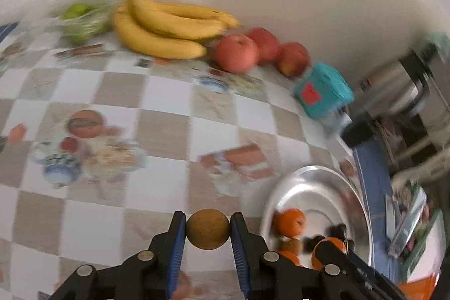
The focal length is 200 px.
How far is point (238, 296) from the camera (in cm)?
18.8
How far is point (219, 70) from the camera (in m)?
0.316
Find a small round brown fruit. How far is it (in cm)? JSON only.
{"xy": [208, 229], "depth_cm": 11.0}
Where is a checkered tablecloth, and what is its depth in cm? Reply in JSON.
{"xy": [136, 102], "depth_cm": 24.1}
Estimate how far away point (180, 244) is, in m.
0.099
